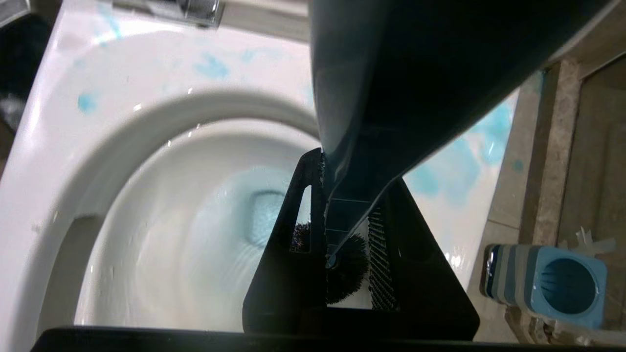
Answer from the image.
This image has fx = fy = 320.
In this image, which is closer: the spot at pixel (575, 236) or the spot at pixel (191, 300)? -> the spot at pixel (191, 300)
In this image, which is closer: the spot at pixel (507, 171) or the spot at pixel (256, 60)? -> the spot at pixel (256, 60)
What's the camera's distance to the spot at pixel (102, 107)? Roughly is fine. -> approx. 25 cm
Report the depth value at the spot at pixel (114, 128). Roughly is fine. -> approx. 25 cm
